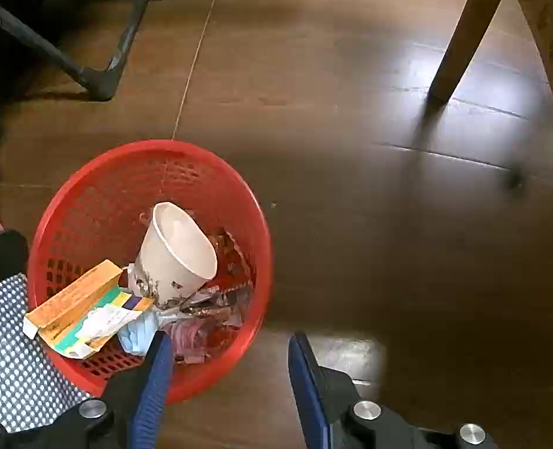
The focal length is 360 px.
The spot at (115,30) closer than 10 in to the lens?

no

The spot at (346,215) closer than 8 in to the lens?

no

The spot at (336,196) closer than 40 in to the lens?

yes

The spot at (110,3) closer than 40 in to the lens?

yes

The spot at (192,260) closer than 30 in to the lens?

yes

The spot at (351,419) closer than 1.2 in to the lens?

no

